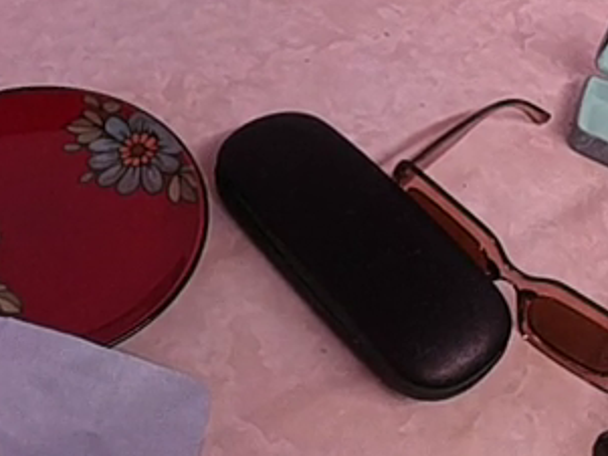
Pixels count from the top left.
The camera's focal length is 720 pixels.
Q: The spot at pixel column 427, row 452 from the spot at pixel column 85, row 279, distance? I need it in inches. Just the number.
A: 6.2
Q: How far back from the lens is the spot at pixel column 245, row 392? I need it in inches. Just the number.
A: 11.1
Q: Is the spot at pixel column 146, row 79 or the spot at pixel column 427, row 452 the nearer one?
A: spot at pixel column 427, row 452
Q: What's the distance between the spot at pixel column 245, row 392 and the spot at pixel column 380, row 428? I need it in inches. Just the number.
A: 2.2
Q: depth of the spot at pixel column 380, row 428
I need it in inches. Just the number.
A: 11.0
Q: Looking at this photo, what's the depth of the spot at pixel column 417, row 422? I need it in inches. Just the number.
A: 11.1
